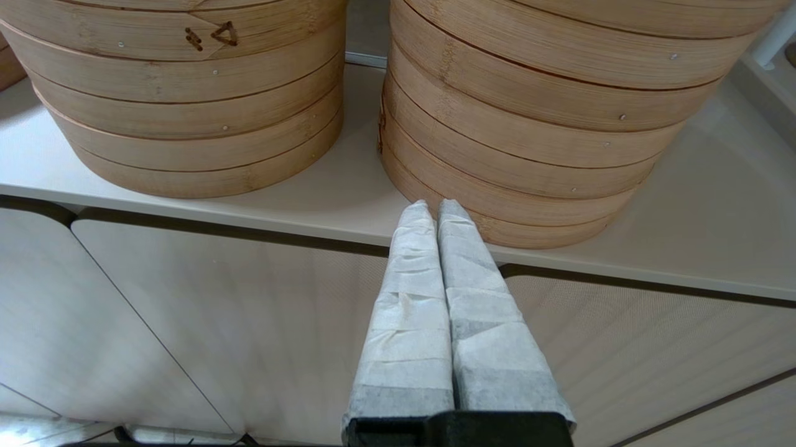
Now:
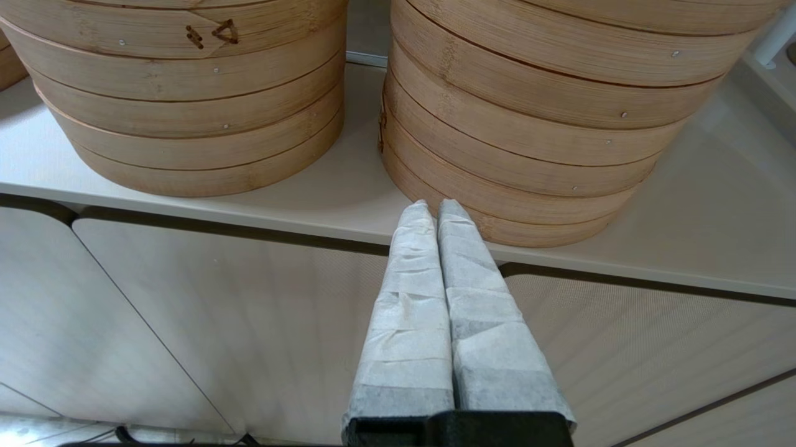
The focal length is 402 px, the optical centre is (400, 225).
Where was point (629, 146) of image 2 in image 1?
[628, 148]
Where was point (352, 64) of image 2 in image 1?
[351, 64]
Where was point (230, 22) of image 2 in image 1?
[229, 24]
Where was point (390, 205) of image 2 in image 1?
[390, 206]
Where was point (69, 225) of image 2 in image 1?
[69, 226]
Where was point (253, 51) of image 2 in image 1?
[252, 53]
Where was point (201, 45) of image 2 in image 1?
[200, 47]
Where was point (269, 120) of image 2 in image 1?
[268, 121]
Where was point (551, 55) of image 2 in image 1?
[550, 58]
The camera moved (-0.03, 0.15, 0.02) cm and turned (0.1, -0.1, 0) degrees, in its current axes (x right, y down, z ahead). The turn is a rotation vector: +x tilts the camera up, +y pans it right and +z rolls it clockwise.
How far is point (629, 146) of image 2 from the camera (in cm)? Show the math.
In image 1: (628, 148)
Lens distortion: small
Without the rotation = (628, 148) rotated by (-0.1, 0.1, 0) degrees = (629, 149)
Disparity in y = 149 - 146 = 3 px, too small to triangulate
Estimated depth ≈ 25.4 cm
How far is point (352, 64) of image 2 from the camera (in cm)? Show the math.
In image 1: (351, 64)
Lens distortion: small
Without the rotation = (351, 64) rotated by (-0.1, 0.1, 0) degrees = (352, 65)
Disparity in y = 65 - 64 = 1 px, too small to triangulate
Estimated depth ≈ 46.8 cm
